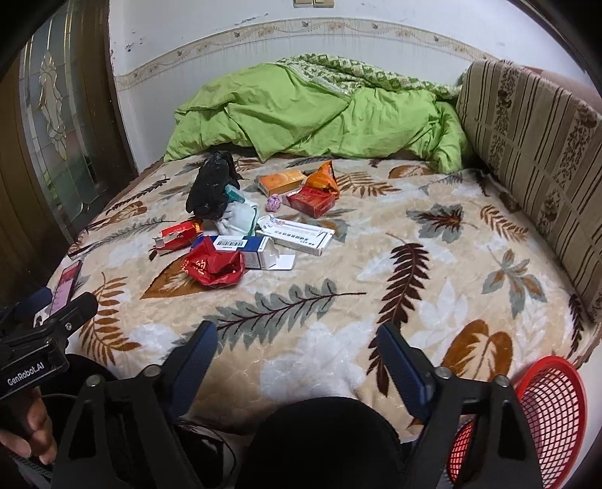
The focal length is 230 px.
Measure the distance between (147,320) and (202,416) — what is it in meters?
0.147

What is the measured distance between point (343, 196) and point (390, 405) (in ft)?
1.262

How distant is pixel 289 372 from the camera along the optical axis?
0.674 ft

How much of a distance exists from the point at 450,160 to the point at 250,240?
60.4 cm

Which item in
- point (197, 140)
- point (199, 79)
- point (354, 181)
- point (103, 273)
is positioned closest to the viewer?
point (103, 273)

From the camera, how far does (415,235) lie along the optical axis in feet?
1.129

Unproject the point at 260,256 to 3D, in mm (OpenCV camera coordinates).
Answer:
(-46, -4, 291)

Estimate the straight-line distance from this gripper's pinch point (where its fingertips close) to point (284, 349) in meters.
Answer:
0.109

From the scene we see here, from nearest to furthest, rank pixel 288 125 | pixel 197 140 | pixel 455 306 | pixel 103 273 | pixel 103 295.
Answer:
pixel 455 306 → pixel 103 295 → pixel 103 273 → pixel 288 125 → pixel 197 140

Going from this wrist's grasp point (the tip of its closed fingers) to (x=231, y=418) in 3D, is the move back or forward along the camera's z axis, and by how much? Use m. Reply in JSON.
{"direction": "forward", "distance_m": 0.046}

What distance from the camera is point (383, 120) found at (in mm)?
579

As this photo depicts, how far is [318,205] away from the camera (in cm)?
39.5

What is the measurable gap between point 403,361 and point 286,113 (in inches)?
27.60

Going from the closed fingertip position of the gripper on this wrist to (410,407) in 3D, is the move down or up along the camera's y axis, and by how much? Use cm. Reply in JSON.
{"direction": "down", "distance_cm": 1.8}

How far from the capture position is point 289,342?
0.227 m

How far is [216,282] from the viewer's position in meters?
0.261

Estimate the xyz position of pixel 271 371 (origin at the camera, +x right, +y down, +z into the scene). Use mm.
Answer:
(-26, 110, 208)

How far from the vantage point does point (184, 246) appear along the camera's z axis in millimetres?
358

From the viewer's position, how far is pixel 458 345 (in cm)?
19.6

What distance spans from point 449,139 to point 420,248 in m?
0.477

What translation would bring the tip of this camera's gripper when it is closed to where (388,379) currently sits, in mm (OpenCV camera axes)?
(87, 80, 61)

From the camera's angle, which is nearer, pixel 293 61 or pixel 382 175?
pixel 382 175

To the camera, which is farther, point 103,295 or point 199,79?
point 199,79

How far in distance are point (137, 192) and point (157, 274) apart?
18.74 inches

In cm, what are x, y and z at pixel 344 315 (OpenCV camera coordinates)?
(5.2, 6.2, 24.4)

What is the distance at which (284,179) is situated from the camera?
1.568 feet

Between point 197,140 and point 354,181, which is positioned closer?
point 354,181
